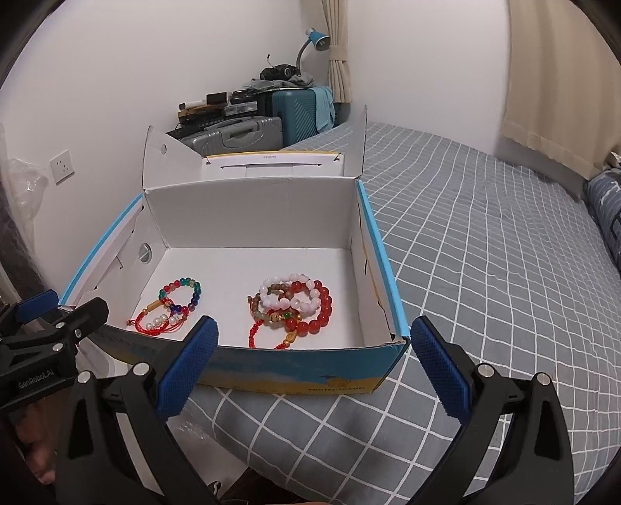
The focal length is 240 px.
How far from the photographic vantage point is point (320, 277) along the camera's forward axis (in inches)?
13.00

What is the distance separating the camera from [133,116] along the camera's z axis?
58.0 centimetres

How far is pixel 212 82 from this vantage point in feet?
2.553

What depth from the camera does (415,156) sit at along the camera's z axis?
2.815 feet

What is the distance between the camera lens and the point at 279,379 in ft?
0.568

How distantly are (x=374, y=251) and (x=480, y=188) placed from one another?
0.748m

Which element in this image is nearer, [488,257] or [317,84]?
[488,257]

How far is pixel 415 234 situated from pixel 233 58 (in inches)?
43.21

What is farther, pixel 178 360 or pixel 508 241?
pixel 508 241

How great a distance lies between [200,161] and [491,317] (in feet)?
2.189

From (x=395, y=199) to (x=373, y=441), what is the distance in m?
0.519

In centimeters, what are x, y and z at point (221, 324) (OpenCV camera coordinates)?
(-11.7, 8.8, 26.9)

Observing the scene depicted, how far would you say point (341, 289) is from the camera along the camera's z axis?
12.44 inches

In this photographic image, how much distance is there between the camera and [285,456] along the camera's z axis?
0.161 metres

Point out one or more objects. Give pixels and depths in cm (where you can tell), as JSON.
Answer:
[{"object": "teal suitcase", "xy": [294, 116], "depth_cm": 93.4}, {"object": "blue desk lamp", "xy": [316, 39]}, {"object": "open cardboard box", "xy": [271, 217], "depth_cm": 34.2}]

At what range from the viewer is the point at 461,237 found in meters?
0.434

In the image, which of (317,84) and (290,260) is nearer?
(290,260)

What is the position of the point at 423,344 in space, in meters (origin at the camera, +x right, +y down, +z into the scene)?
(0.047, 0.040, 0.093)
